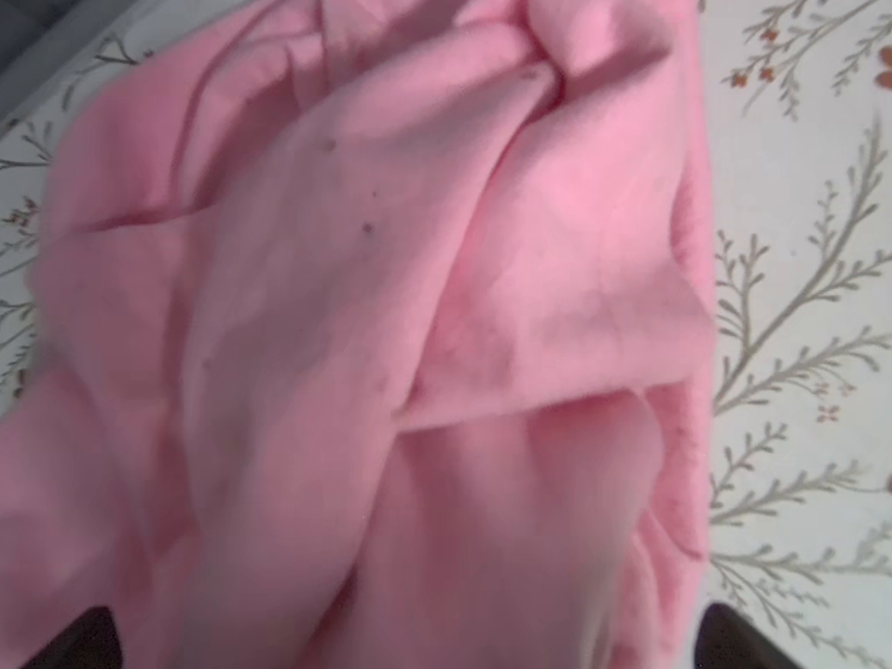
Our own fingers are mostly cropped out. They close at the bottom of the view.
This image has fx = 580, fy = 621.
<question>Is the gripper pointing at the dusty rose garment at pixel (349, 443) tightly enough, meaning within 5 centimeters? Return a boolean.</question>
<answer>True</answer>
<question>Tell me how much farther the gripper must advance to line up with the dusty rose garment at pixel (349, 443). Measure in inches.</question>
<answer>0.5 inches.</answer>
